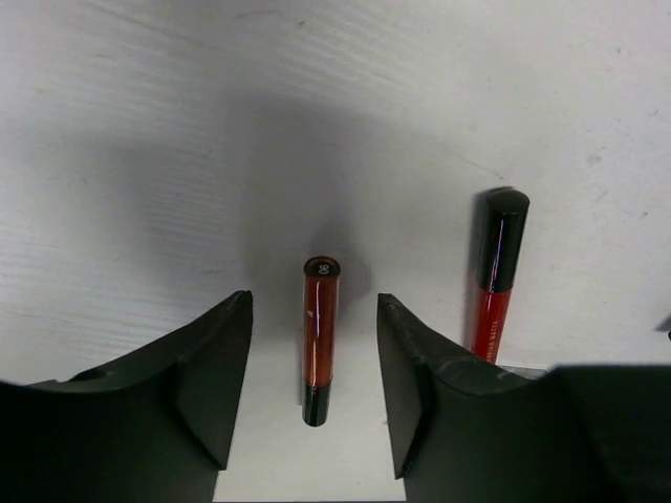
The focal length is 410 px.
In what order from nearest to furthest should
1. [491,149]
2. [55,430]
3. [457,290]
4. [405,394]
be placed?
[55,430], [405,394], [491,149], [457,290]

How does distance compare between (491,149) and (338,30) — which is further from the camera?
(491,149)

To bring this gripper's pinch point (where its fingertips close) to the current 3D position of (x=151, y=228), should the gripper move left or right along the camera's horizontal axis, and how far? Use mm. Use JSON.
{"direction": "left", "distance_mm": 51}

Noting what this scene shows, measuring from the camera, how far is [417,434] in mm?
78

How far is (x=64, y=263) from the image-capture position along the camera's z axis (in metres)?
0.136

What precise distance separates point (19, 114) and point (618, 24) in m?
0.156

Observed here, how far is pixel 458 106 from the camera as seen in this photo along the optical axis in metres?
0.116

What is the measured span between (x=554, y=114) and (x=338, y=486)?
281 millimetres

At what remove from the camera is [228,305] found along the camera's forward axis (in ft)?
0.412

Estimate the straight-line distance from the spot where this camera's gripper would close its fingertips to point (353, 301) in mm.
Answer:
22

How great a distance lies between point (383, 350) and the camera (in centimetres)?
12.8

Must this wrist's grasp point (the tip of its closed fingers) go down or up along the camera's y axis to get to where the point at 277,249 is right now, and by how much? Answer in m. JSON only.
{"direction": "up", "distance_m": 0.019}

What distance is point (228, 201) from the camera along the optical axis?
128 mm

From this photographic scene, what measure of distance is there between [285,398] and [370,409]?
0.050 meters

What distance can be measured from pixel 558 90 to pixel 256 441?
0.222 m

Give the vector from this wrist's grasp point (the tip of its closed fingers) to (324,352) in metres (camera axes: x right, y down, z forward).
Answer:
(0.004, 0.022, 0.015)

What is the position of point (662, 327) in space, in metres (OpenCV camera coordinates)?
(0.170, 0.037, 0.207)

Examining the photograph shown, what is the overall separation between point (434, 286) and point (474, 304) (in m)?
0.024

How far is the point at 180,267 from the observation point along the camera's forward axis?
0.470ft

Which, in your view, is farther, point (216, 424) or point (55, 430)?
point (216, 424)

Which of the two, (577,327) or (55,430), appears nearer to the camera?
(55,430)

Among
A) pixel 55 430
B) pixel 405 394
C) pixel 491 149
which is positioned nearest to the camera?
pixel 55 430

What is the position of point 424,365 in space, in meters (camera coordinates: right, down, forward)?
(0.019, 0.022, 0.082)

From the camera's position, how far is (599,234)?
15.7 centimetres

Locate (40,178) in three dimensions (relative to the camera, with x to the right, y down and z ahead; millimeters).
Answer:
(-81, -22, 115)

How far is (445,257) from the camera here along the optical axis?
0.509ft
